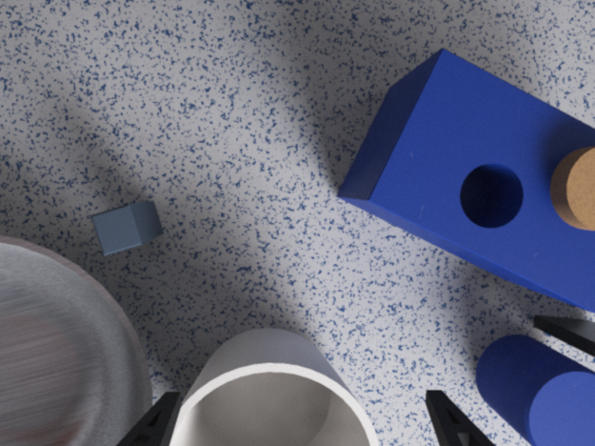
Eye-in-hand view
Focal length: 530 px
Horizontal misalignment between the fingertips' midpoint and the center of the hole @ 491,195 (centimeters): 9.2
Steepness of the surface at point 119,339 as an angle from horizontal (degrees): 47
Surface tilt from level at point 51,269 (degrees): 51
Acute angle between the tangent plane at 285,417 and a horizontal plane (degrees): 0
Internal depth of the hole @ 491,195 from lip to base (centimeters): 3.1
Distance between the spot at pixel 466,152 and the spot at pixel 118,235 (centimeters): 13.6
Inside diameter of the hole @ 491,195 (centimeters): 2.4
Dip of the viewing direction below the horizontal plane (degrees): 84
